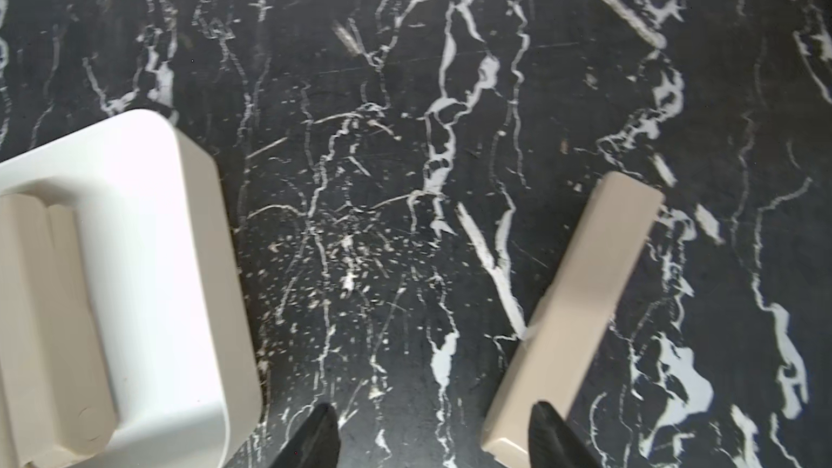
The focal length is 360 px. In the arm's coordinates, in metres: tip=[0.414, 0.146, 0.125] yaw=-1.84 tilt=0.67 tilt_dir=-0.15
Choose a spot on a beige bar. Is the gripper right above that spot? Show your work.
Beige bar: pixel (555, 352)
Spot straight below the gripper: (459, 352)
Gap right in the picture ≈ 0.045 m
Gap up in the picture ≈ 0.006 m
Picture right, in the arm's axes = (cos(yaw), sin(yaw)) = (cos(-1.84), sin(-1.84)) = (-0.266, -0.964)
Picture up, in the arm's axes = (-sin(yaw), cos(yaw)) = (0.964, -0.266)
Move = gap right × picture right + gap up × picture up = 0.045 × (-0.266, -0.964) + 0.006 × (0.964, -0.266) = (-0.006, -0.045) m
Goal = tip + move = (0.414, 0.146) + (-0.006, -0.045) = (0.408, 0.101) m
Distance to move = √((-0.006)² + (-0.045)²) = 0.045 m
Lined up (within 0.02 m)? 0.045 ≥ 0.02, so no
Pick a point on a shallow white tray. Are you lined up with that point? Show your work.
Shallow white tray: pixel (138, 181)
Spot straight below the gripper: (459, 352)
Gap right in the picture ≈ -0.209 m
Gap up in the picture ≈ 0.097 m
Picture right, in the arm's axes = (cos(yaw), sin(yaw)) = (cos(-1.84), sin(-1.84)) = (-0.266, -0.964)
Picture up, in the arm's axes = (-sin(yaw), cos(yaw)) = (0.964, -0.266)
Move = gap right × picture right + gap up × picture up = -0.209 × (-0.266, -0.964) + 0.097 × (0.964, -0.266) = (0.149, 0.176) m
Goal = tip + move = (0.414, 0.146) + (0.149, 0.176) = (0.563, 0.322) m
Distance to move = √(0.149² + 0.176²) = 0.231 m
Lined up (within 0.02 m)? 0.231 ≥ 0.02, so no
